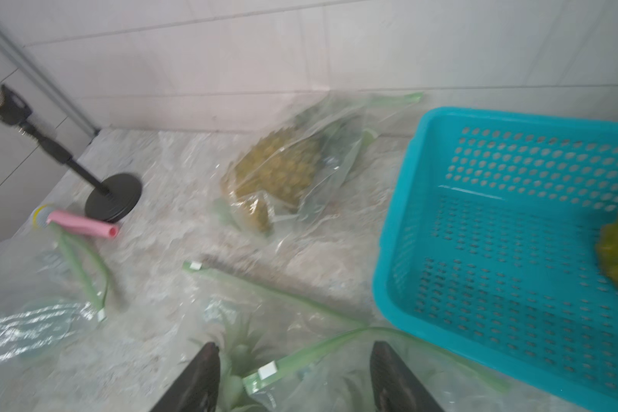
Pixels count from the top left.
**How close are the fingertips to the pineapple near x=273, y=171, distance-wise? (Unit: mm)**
251

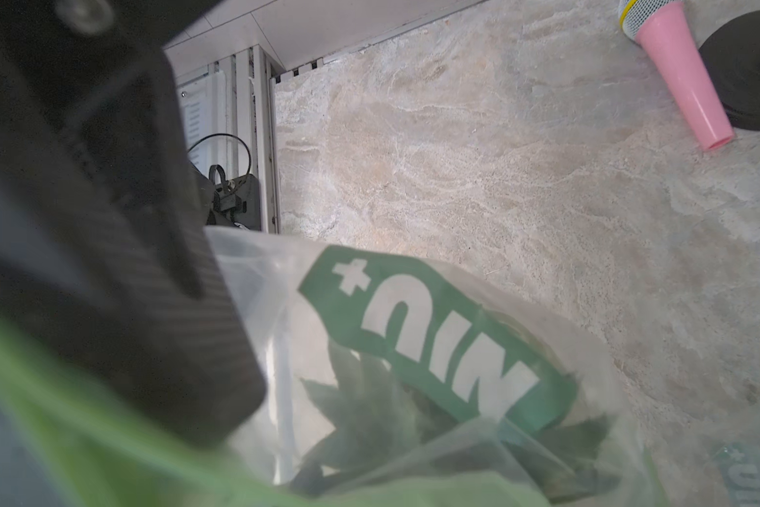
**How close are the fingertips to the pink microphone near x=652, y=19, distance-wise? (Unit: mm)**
439

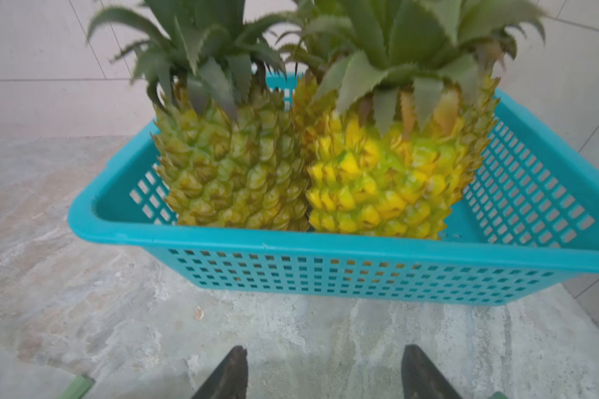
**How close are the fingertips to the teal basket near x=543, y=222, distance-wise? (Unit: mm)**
220

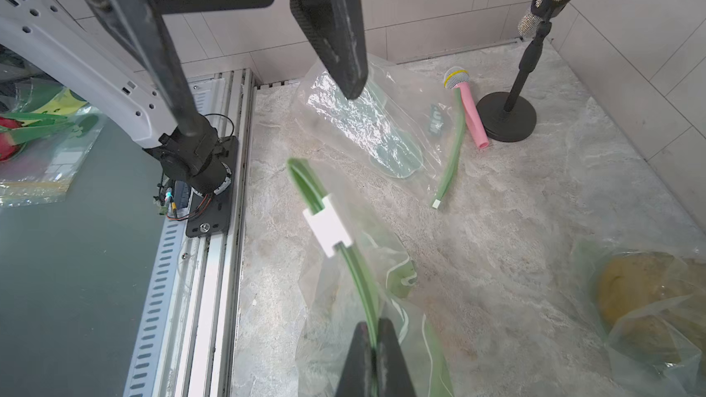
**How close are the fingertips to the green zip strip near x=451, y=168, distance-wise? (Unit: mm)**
439

